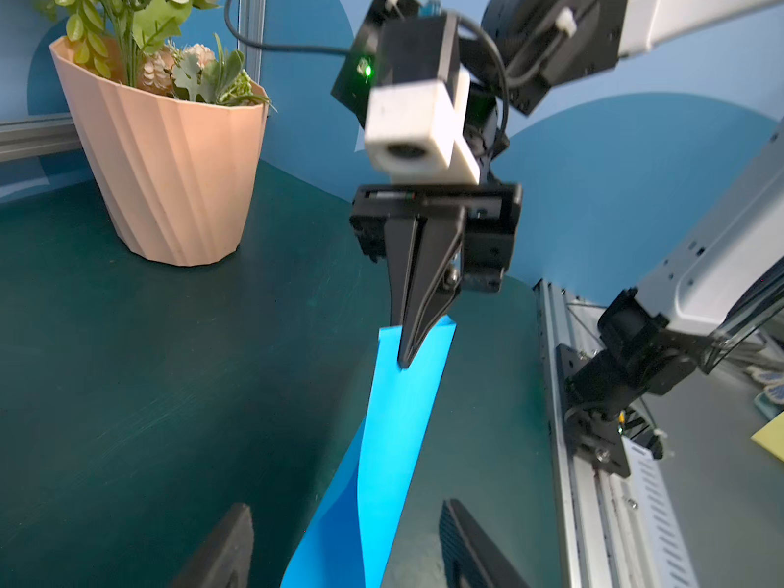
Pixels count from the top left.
The displacement from the fingertips to the paper at (361,542) in the end-effector frame is 0.006m right, 0.067m down and 0.026m forward.
The displacement from the fingertips to the ribbed tan flowerpot in the end-effector frame is 0.163m left, 0.071m up and 0.271m forward.
